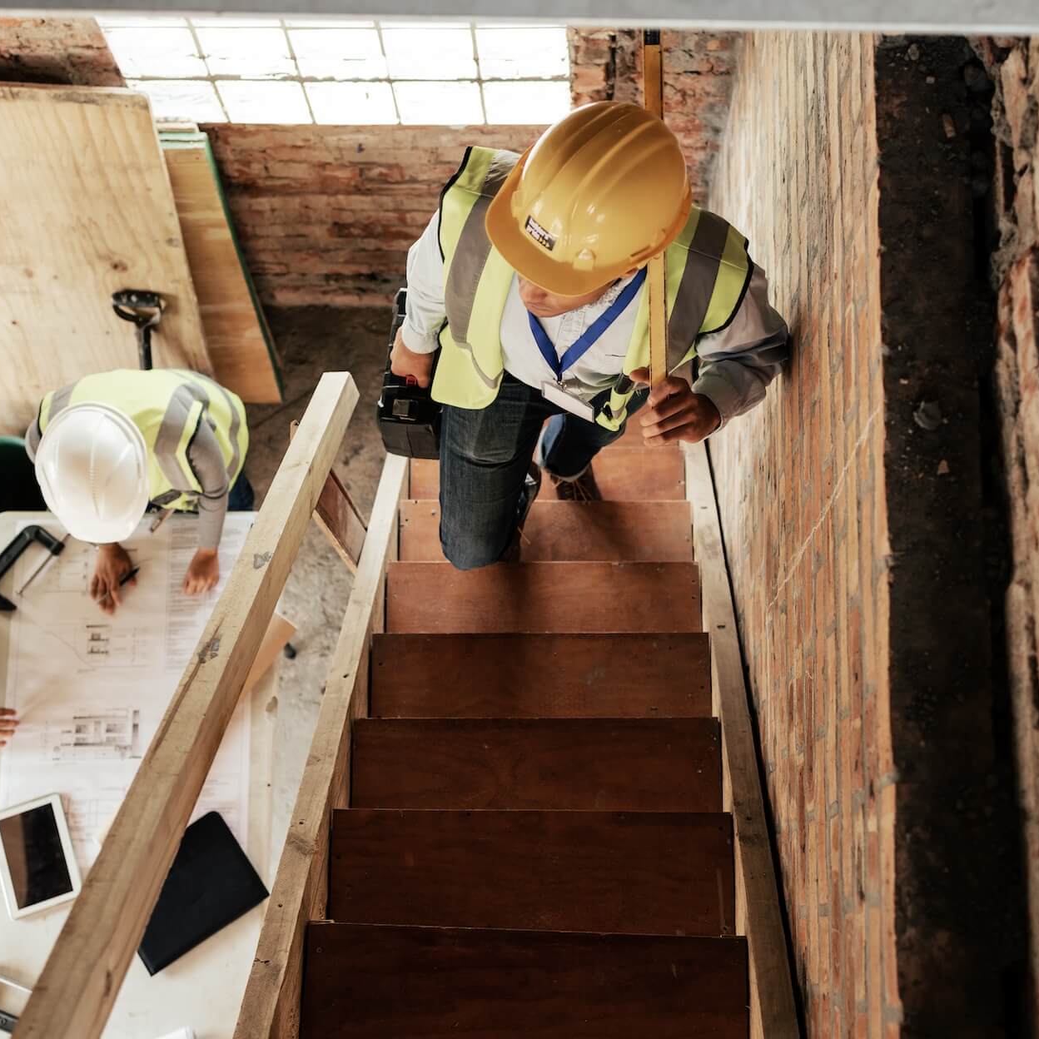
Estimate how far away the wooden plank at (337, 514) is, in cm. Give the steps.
Edges: (331, 470), (353, 570)
Real size ≈ 38.0 cm
Size in pixels = √((353 - 331)² + (570 - 470)²) = 102 px
Focal length ≈ 1070 px
Depth = focal length × real size / size in pixels = 1070 × 38.0 / 102 = 398.6 cm
